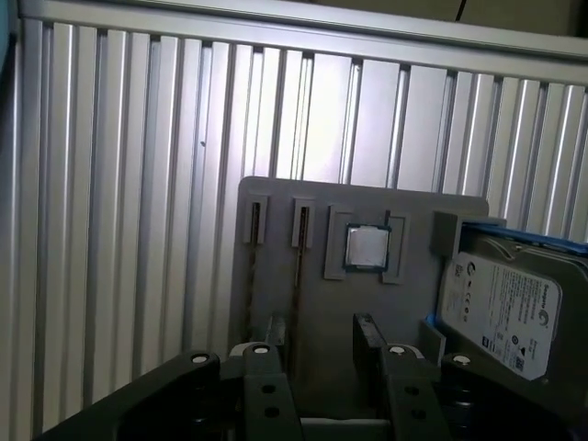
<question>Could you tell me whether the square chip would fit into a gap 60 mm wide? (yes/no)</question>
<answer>Yes</answer>
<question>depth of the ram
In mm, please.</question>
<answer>293 mm</answer>
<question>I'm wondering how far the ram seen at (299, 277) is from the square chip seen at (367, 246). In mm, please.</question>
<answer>60 mm</answer>
